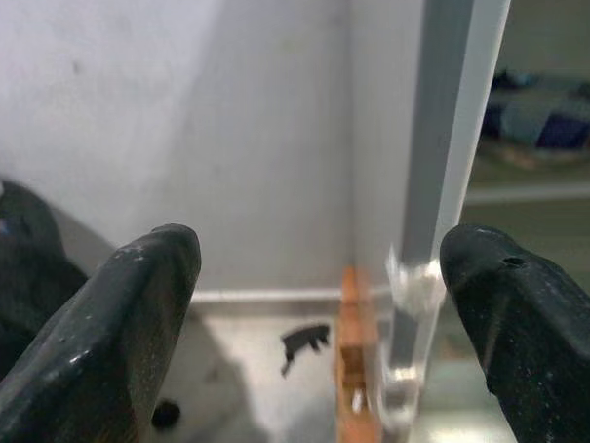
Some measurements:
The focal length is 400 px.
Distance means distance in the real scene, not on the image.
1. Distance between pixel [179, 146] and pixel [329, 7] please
Roughly 334 millimetres in a straight line.
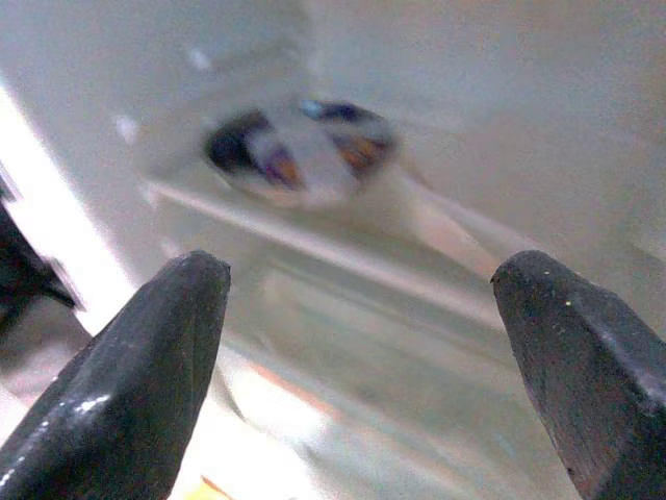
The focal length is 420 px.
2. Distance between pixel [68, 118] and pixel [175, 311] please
Roughly 279 millimetres in a straight line.
